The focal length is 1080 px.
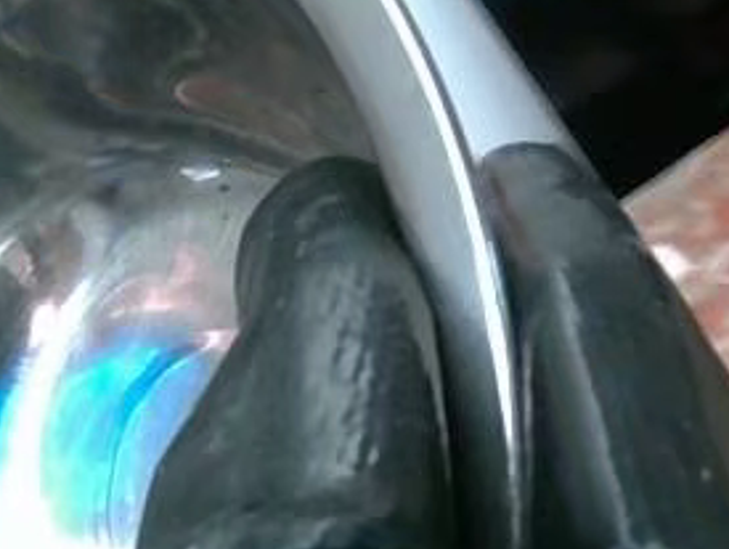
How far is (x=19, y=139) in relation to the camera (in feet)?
0.506

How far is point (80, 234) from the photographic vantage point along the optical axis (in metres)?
0.157

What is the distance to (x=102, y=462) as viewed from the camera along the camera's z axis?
154 mm

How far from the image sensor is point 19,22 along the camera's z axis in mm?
141

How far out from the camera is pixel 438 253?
6.8cm

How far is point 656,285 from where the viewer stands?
6.8cm

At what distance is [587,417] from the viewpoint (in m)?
0.059

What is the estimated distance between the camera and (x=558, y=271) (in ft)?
0.218

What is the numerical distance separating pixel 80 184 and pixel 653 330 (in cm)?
10.9

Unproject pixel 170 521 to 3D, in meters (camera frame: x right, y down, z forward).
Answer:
(-0.012, 0.015, 0.064)

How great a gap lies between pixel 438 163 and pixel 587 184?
0.053ft

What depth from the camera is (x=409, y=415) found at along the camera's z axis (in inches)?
2.33

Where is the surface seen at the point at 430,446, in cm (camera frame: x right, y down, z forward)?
(0.4, 1.0, 5.9)

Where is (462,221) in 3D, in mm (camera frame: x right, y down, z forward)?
(6, -3, 68)

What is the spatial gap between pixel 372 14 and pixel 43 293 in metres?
0.100

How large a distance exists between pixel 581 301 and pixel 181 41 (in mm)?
79
